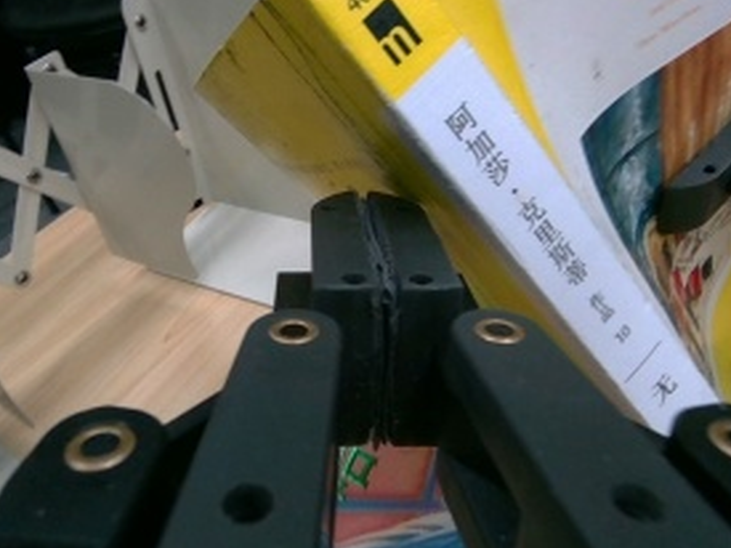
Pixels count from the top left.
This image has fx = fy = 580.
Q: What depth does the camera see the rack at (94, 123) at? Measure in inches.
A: around 11.6 inches
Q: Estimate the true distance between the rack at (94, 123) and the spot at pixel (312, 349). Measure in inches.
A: around 10.9 inches
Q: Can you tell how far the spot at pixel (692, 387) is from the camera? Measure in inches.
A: around 5.2 inches
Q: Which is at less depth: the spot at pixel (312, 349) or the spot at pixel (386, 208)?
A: the spot at pixel (312, 349)
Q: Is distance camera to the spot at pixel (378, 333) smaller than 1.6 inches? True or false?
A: false
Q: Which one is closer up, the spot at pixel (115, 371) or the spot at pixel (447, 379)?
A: the spot at pixel (447, 379)
